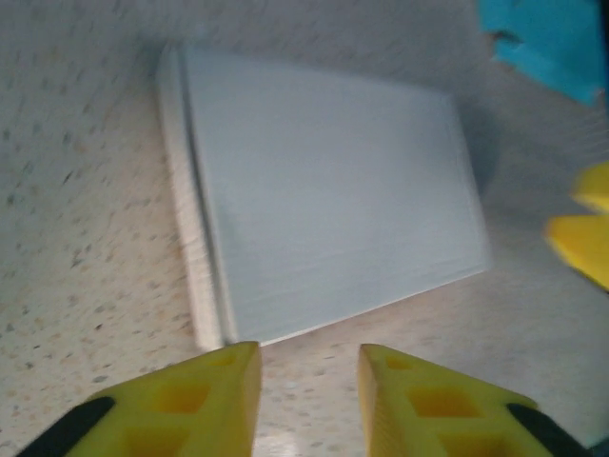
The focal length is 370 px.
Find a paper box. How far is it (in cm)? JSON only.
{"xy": [324, 228], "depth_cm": 17.8}
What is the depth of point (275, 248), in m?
0.16
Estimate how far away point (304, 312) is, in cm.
16.4
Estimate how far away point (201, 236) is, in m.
0.15
